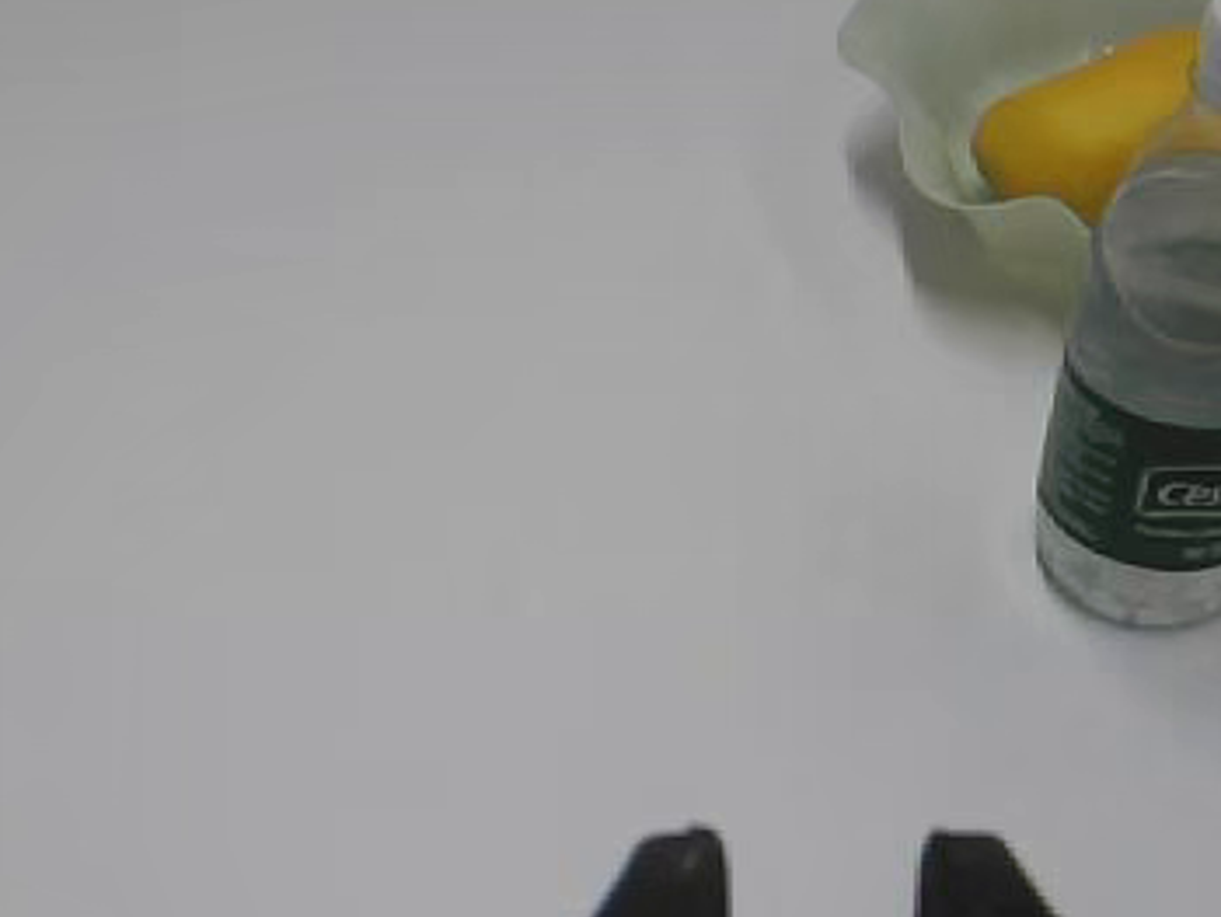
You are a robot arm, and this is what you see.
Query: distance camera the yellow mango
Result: 0.528 m
